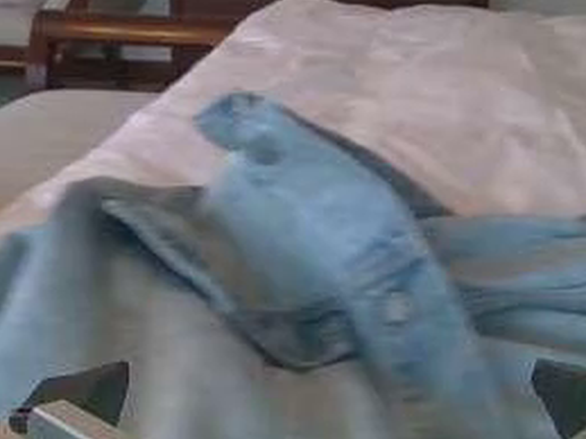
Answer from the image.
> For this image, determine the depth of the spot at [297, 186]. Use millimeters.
approximately 508 millimeters
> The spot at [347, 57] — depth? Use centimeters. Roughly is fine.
approximately 127 centimeters
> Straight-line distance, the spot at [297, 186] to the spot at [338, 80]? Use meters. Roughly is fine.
approximately 0.63 meters
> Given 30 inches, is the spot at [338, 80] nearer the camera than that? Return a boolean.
false
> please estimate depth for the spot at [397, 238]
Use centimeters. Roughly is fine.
approximately 49 centimeters
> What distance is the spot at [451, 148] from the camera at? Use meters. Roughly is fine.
approximately 0.83 meters
